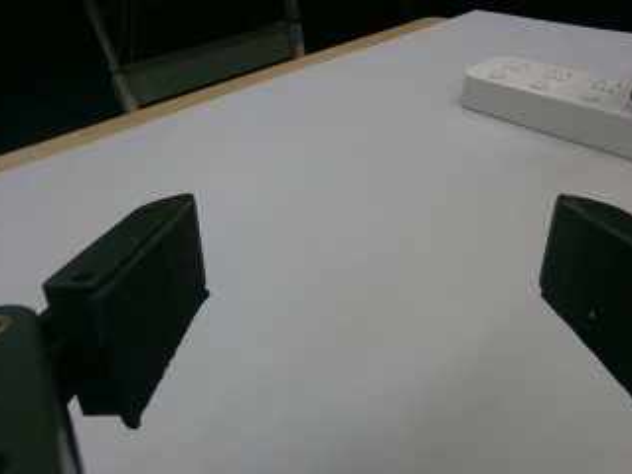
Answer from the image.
- what depth is the point at column 555, row 251 at
Report lengths in millimeters.
- Roughly 96 millimeters
- Guess how far the point at column 237, row 36 is from the lens. Report lengths in millimeters.
- Roughly 1466 millimeters
- Give me the depth of the point at column 324, row 320. Report lengths in millimeters.
- Roughly 228 millimeters
- How far does the point at column 615, row 139 lie from the point of view of this shot? Report lengths in millimeters.
- Roughly 307 millimeters
